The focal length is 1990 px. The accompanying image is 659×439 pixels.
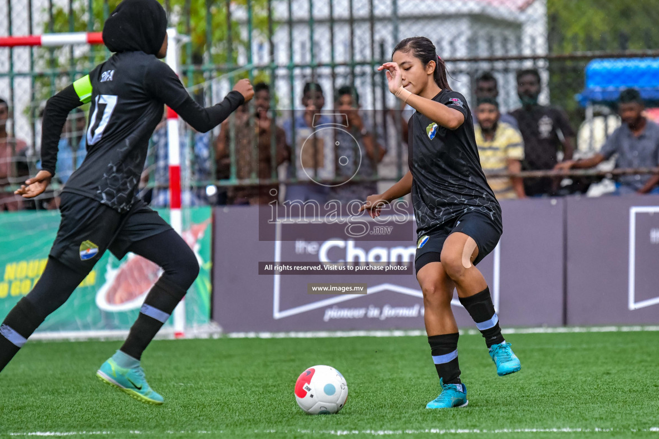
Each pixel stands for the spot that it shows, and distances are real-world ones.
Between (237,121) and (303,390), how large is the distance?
9.89m

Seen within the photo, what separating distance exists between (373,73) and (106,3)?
261cm

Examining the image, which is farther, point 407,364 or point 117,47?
point 407,364

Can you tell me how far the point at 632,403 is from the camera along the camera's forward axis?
10066 millimetres

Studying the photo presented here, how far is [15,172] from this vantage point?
20085 mm

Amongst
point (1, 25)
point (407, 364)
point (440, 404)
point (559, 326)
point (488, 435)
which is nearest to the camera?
point (488, 435)

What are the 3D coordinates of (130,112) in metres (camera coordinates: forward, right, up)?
(9.70, -0.97, 0.52)

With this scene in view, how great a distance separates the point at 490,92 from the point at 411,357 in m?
5.24

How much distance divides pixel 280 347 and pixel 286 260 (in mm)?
2312

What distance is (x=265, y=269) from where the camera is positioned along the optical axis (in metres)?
18.7

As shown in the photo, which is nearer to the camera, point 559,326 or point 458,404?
point 458,404

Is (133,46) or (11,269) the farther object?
(11,269)

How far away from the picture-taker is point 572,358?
45.8 ft

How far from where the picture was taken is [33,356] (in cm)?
1599

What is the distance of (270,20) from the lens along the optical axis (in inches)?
703

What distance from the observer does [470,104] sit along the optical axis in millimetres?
20861

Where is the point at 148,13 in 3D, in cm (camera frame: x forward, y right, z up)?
(971, -88, 101)

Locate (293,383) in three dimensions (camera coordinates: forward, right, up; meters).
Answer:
(12.37, -0.23, -1.02)

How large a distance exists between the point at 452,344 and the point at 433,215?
68cm

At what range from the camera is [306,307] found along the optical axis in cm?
1848

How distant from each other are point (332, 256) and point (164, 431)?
9.23m

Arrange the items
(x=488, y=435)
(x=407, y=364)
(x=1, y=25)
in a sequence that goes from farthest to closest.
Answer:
(x=1, y=25) > (x=407, y=364) > (x=488, y=435)

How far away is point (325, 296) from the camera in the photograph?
18.6 metres
